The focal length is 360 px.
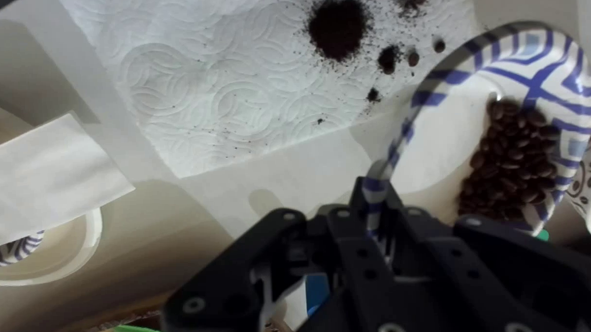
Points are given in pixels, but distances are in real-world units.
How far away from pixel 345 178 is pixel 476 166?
0.514ft

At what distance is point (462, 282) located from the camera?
8.3 centimetres

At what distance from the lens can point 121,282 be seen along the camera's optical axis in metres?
0.417

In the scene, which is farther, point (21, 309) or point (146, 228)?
point (21, 309)

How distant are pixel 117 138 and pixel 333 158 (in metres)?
0.196

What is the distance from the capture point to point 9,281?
381mm

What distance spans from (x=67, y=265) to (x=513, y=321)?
1.377 ft

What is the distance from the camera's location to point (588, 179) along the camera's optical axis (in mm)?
242

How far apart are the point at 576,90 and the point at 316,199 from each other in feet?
0.779

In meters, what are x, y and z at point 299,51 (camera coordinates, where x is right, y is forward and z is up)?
(0.003, 0.285, 0.092)

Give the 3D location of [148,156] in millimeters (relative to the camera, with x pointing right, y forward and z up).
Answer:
(-135, 330, 9)

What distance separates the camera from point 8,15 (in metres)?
0.263

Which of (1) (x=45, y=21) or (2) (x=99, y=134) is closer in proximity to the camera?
(1) (x=45, y=21)

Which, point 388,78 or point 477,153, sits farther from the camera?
point 388,78

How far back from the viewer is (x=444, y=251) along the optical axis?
0.097 m

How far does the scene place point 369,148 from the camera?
0.334 m

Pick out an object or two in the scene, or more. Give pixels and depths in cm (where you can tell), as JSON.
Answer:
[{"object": "bowl", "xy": [440, 134]}, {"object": "white paper towel", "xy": [192, 101], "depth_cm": 30.3}]

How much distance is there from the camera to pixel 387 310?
74mm
